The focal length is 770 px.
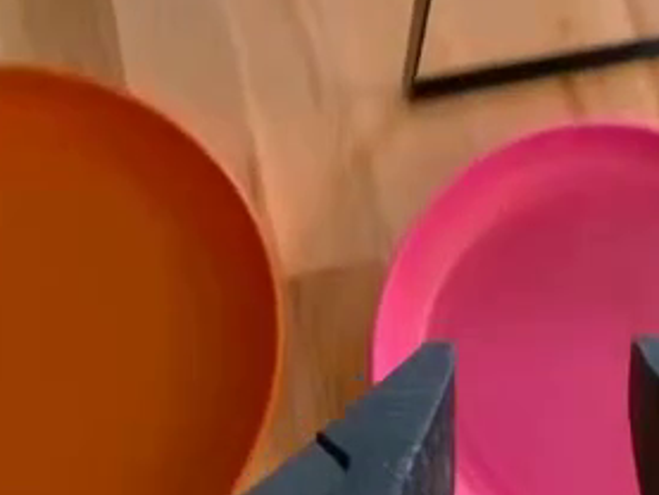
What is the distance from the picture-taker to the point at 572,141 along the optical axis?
11.82 inches

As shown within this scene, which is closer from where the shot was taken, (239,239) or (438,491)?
(438,491)

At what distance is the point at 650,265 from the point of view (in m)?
0.312

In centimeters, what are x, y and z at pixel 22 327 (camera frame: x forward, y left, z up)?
(30.7, 10.9, -2.9)

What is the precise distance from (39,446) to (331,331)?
110 mm

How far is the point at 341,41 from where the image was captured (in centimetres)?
33.7

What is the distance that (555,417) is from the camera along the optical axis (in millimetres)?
301

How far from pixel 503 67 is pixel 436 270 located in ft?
0.328

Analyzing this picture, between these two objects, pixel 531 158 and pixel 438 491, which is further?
pixel 531 158

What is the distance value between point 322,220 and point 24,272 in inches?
4.35

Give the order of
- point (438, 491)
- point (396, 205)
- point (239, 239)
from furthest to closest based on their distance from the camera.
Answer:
point (396, 205)
point (239, 239)
point (438, 491)

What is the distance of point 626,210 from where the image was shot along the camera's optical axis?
311 mm

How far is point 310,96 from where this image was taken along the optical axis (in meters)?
0.331

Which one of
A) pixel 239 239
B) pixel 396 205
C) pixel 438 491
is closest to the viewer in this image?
pixel 438 491

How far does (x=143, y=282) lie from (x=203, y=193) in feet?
0.134

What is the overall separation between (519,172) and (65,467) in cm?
20.0

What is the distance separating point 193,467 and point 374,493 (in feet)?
0.776

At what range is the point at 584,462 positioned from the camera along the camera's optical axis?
29.7 centimetres

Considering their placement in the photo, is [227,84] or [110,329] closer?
[110,329]

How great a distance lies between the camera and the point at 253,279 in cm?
29.3

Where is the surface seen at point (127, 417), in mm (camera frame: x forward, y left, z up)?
(299, 71, -62)

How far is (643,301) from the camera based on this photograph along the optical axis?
0.311 metres

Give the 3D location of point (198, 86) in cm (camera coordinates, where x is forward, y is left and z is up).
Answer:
(33.2, 5.2, 6.6)
